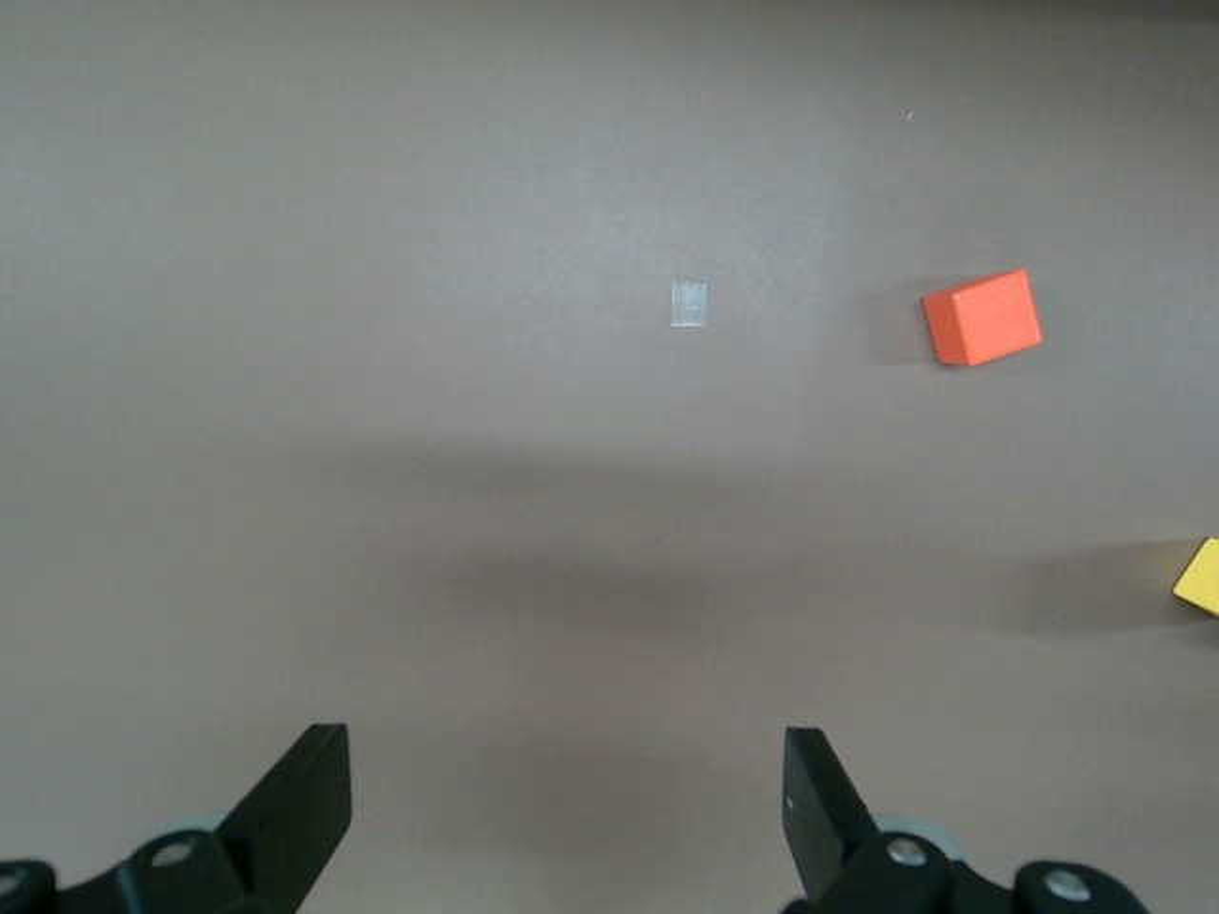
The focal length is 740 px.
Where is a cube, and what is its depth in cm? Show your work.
Pixel: (979, 318)
Edges: (972, 280), (994, 356)
Apparent size = sqrt((994 - 972)^2 + (356 - 280)^2) = 79 px
True size ≈ 5.1 cm
Distance = focal length * true size / apparent size = 740 * 5.1 / 79 = 47.8 cm
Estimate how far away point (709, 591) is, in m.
0.551
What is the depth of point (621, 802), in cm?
58.1
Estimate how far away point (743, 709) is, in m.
0.568
